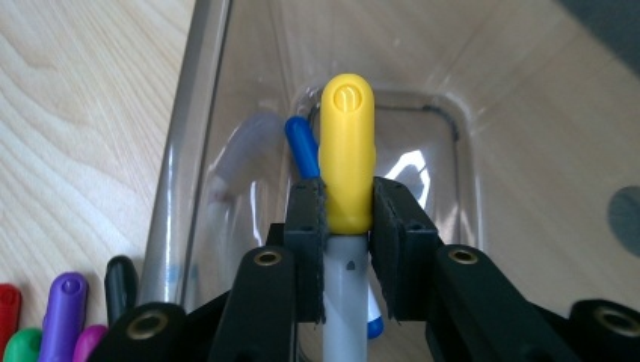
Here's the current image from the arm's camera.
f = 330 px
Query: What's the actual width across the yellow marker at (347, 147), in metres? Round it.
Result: Close to 0.02m.
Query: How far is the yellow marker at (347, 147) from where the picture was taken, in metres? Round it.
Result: It's roughly 0.10m from the lens.
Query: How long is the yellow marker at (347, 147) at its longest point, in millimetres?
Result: Roughly 49mm.
